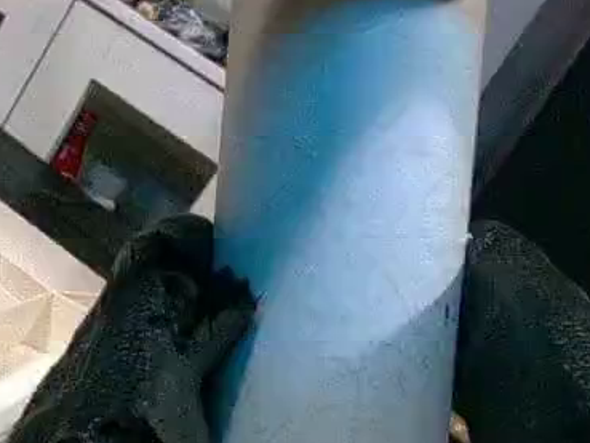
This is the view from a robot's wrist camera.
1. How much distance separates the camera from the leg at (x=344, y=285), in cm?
8.6 centimetres.
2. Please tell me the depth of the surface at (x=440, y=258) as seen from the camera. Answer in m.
0.090 metres.
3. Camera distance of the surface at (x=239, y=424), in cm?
8.6 centimetres.
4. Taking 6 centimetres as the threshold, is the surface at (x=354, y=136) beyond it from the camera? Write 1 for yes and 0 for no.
1
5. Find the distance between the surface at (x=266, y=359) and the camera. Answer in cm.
8.6 centimetres.
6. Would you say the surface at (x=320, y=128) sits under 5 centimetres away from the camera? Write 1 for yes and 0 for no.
0
